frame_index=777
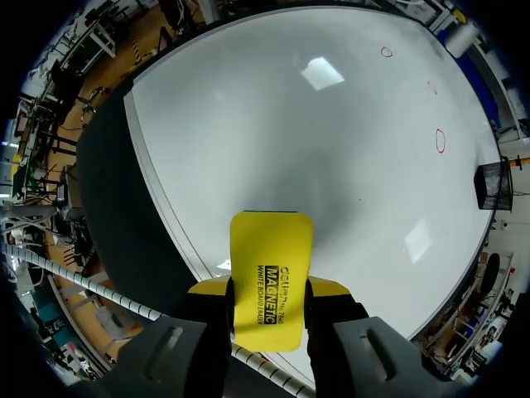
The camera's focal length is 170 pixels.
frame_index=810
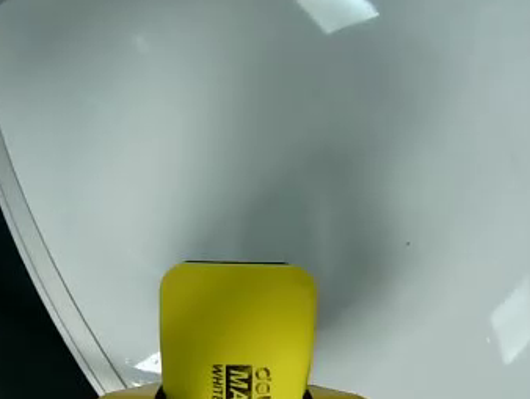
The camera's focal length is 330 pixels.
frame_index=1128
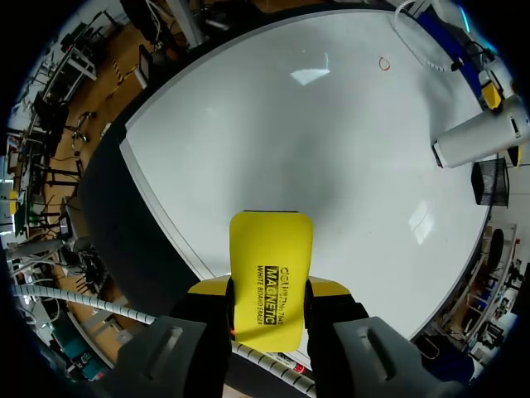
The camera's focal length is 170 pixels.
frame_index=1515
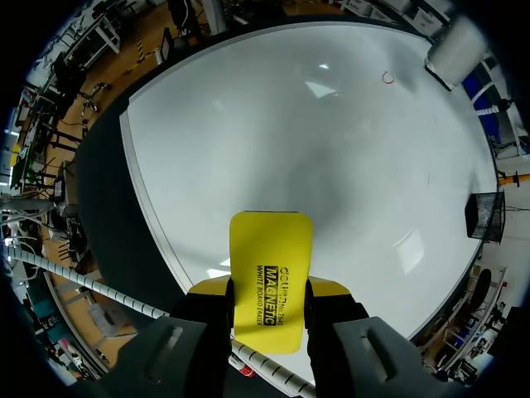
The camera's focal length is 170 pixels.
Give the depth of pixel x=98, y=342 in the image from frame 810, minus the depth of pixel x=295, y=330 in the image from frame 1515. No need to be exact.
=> 0.05 metres
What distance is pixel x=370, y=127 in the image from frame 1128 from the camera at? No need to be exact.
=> 0.16 metres
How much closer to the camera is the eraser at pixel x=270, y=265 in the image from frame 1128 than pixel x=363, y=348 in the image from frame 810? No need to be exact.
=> 0.06 metres
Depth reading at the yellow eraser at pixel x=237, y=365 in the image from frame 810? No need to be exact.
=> 0.08 metres
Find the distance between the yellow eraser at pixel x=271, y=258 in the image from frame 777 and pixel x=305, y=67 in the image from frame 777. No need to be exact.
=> 0.20 metres
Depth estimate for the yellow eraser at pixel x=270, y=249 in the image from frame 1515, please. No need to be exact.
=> 0.09 metres
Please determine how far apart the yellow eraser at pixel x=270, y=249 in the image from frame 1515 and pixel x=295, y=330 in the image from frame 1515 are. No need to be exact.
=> 0.06 metres
